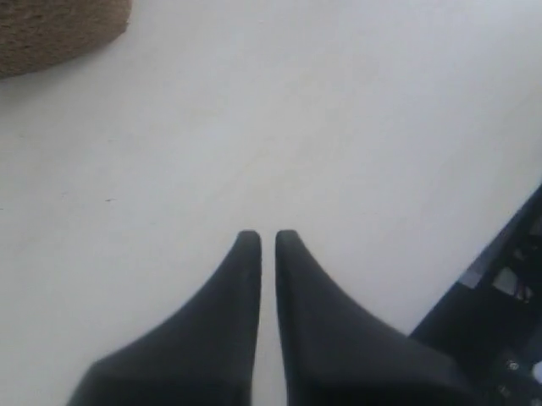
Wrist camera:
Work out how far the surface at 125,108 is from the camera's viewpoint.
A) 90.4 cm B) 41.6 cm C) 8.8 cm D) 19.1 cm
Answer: B
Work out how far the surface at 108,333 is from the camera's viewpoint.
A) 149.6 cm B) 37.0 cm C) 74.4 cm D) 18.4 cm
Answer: B
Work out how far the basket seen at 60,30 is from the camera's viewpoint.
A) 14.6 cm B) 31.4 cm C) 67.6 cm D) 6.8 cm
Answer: B
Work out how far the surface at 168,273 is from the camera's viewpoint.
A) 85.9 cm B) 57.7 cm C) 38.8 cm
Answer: C
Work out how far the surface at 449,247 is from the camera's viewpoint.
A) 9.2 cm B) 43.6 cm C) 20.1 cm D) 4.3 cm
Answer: B
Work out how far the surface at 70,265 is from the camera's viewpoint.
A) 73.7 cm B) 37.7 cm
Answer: B
